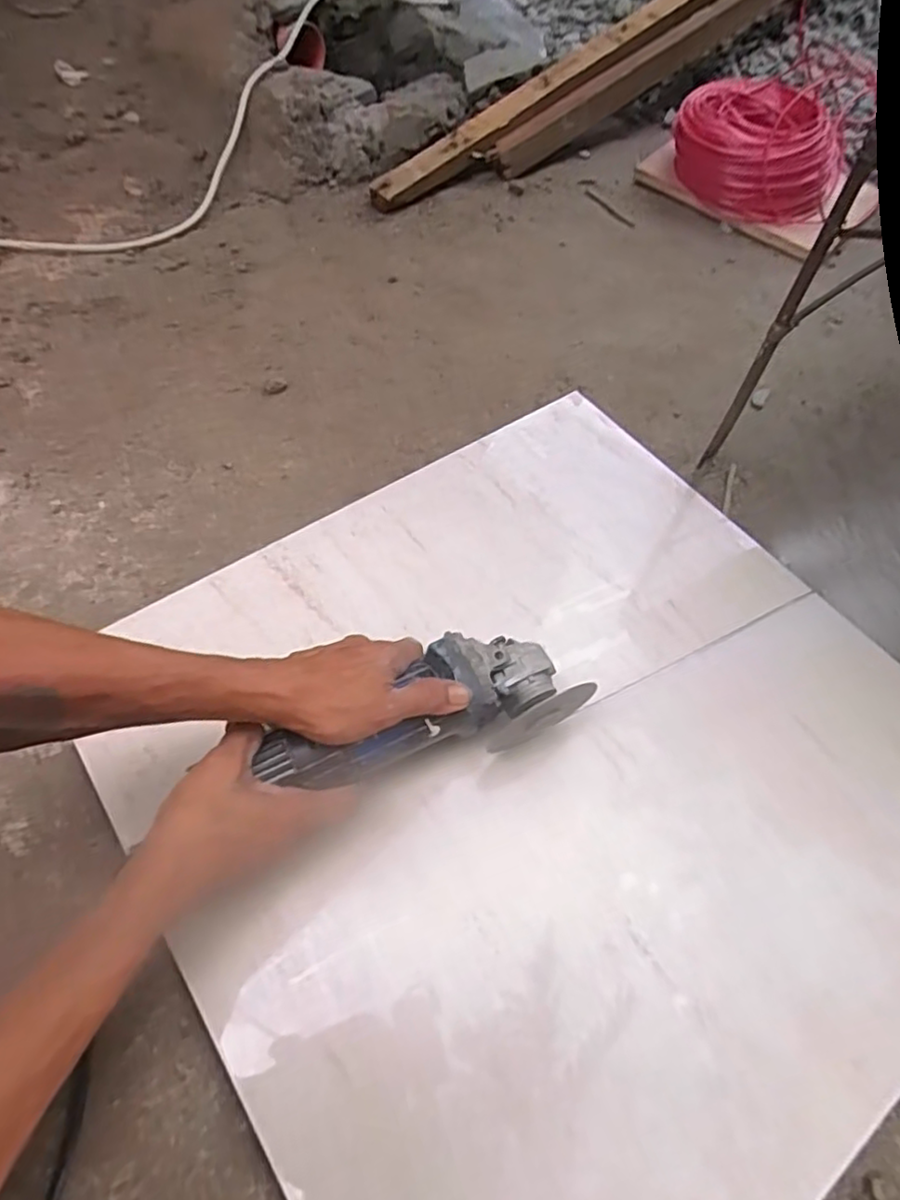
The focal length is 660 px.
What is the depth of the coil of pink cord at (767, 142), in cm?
98.7
